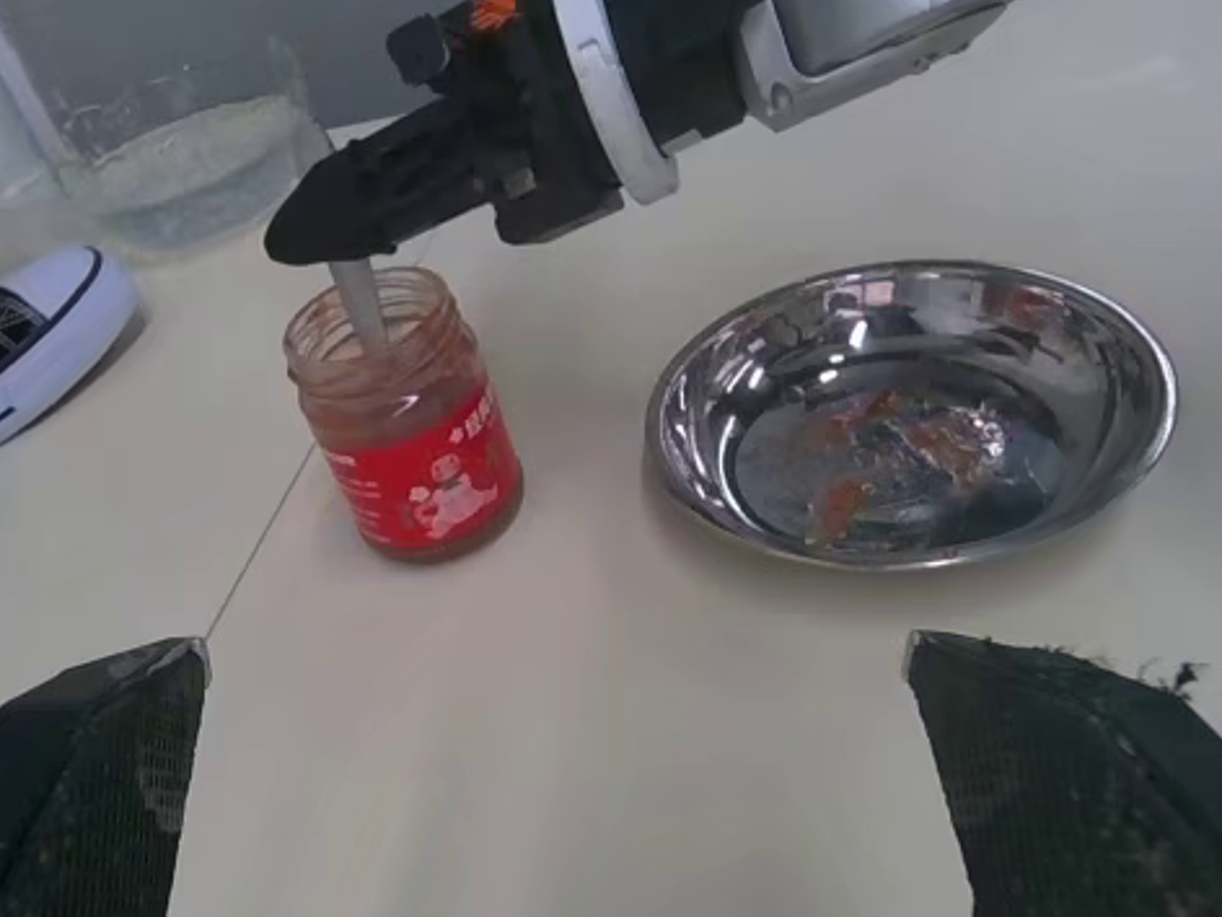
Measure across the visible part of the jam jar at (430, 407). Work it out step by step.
Real size: about 5.7 cm
Edges: (323, 448), (493, 384)
Apparent size = sqrt((493 - 323)^2 + (448 - 384)^2) = 182 px
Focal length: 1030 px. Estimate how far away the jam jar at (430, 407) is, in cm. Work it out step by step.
Depth = focal length * real size / apparent size = 1030 * 5.7 / 182 = 32.3 cm
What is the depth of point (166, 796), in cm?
8.9
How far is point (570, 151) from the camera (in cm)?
24.5
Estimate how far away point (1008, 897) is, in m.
0.08
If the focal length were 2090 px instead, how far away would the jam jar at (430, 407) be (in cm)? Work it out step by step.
Depth = focal length * real size / apparent size = 2090 * 5.7 / 182 = 65.5 cm
